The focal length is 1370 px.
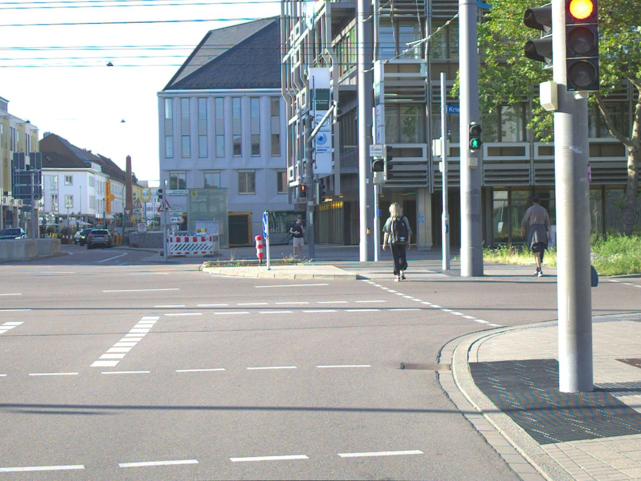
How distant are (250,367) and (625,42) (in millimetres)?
45314

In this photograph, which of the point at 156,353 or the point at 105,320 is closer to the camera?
the point at 156,353

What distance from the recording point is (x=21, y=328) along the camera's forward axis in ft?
60.6

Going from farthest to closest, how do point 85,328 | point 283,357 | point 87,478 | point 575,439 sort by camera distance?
point 85,328 > point 283,357 > point 575,439 > point 87,478

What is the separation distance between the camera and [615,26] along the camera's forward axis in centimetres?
5757

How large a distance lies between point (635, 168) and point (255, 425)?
2379 inches

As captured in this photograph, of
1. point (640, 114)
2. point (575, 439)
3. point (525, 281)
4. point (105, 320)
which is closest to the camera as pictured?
point (575, 439)

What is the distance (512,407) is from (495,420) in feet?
2.08

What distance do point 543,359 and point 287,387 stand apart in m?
3.33

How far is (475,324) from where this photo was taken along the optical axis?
19001mm

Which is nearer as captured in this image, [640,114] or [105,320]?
[105,320]

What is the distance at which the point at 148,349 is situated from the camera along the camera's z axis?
605 inches

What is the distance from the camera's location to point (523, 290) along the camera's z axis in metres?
25.7

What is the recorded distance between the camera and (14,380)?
489 inches

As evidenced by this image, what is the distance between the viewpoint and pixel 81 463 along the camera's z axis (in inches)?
333

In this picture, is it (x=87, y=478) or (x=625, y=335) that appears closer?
(x=87, y=478)

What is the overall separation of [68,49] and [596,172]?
38.4 meters

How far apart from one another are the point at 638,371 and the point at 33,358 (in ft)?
20.4

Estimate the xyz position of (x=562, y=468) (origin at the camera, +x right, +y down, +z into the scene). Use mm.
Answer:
(1445, 1353, 8240)

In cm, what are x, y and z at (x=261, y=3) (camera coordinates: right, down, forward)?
(-149, -591, 3445)

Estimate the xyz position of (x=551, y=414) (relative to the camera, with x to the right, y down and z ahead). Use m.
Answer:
(1.75, 1.31, 10.46)

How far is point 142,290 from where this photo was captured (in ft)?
86.0

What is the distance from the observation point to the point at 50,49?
110ft
